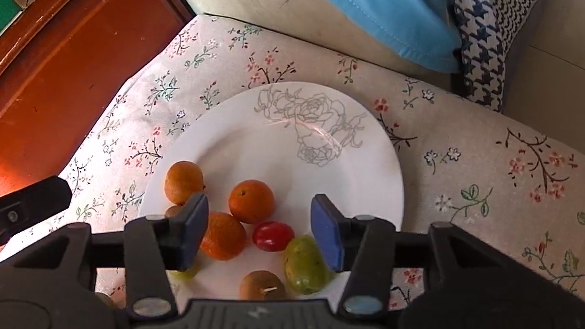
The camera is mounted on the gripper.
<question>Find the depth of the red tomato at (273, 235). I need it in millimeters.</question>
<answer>208 mm</answer>
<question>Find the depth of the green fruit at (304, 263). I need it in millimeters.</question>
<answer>180 mm</answer>
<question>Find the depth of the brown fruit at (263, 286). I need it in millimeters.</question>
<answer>182 mm</answer>
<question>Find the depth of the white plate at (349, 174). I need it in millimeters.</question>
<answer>222 mm</answer>
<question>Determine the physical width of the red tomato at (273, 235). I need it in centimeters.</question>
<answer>2.6 cm</answer>
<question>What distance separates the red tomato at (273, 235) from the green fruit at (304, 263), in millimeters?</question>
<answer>33 mm</answer>
